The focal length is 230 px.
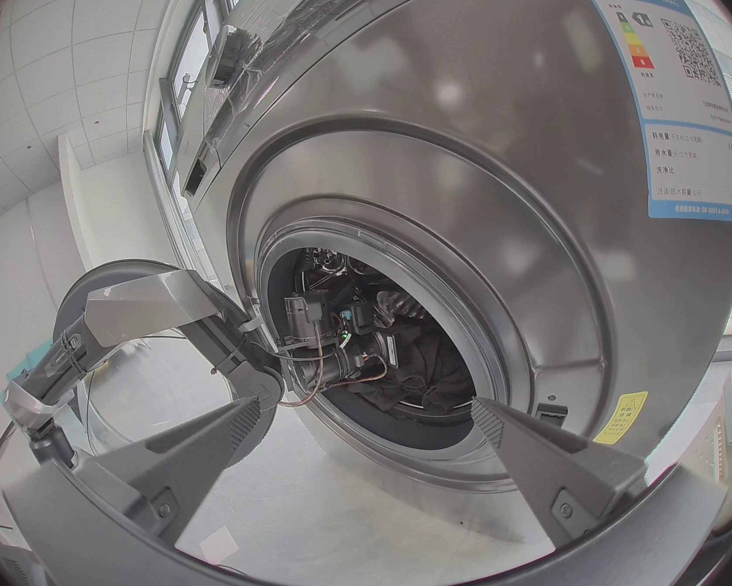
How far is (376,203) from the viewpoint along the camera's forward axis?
13.0 cm

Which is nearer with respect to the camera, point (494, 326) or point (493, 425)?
point (493, 425)

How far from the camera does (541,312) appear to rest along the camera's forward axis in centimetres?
9.9

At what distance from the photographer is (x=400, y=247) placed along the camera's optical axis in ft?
0.437

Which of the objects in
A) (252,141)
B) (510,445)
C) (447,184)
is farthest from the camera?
(252,141)

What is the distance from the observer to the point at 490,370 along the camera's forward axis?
0.133m

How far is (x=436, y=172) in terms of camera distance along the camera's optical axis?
0.322 feet

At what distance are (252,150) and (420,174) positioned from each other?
148 millimetres

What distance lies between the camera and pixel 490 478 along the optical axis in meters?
0.194

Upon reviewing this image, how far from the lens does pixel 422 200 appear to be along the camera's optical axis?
0.366 ft

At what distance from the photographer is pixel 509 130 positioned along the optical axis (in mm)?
68

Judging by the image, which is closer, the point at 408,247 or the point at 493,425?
the point at 493,425

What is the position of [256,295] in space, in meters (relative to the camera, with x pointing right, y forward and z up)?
(-0.166, 0.321, -0.004)

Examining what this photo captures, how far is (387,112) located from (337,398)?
0.382 m

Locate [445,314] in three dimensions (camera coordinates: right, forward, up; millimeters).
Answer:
(48, 133, -13)

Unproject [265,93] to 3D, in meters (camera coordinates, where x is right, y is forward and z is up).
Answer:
(-0.071, 0.118, 0.141)

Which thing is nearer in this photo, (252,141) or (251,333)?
(252,141)

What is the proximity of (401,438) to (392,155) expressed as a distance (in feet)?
1.096

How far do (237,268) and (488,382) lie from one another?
0.335 metres

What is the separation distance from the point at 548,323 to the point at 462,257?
2.27 inches

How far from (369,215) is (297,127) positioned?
0.257ft

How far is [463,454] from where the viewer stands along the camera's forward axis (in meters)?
0.197

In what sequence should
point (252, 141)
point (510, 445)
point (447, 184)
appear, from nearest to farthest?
point (510, 445), point (447, 184), point (252, 141)
